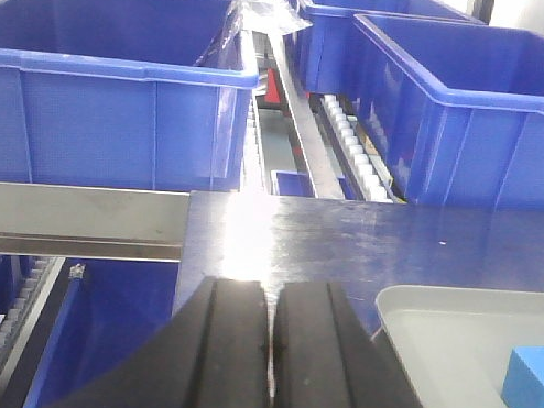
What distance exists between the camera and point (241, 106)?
1.938 ft

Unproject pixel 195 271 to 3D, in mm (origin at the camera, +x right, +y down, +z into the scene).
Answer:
(-64, 57, 458)

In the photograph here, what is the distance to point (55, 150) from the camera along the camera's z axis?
0.60 metres

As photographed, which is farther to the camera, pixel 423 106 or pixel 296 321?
pixel 423 106

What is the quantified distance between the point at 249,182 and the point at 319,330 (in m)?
0.61

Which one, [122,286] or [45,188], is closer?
[45,188]

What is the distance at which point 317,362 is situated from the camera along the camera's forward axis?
0.09 m

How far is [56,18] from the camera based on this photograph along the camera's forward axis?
36.38 inches

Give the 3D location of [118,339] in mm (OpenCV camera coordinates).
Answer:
(-351, 310, 1249)

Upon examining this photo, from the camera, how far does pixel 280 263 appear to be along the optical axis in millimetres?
485

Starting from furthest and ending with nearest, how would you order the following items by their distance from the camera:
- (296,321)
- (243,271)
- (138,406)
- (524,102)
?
(524,102)
(243,271)
(296,321)
(138,406)

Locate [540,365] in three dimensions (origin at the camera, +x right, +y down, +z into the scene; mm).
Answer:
(152, 92, 317)

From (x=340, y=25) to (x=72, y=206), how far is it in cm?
57.4

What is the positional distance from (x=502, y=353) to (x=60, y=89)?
1.548 feet

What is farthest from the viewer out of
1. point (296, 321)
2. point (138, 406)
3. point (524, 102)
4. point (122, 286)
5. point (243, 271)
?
point (122, 286)

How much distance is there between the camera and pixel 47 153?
60.0cm

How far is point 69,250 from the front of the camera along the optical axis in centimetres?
66.7

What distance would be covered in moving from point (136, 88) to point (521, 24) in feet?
2.76

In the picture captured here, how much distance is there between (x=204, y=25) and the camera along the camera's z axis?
95.1 centimetres

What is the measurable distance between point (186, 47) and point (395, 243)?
59.0cm

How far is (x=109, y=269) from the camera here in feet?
3.99

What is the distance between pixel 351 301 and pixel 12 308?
114.0 cm

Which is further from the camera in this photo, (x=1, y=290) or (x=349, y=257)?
(x=1, y=290)
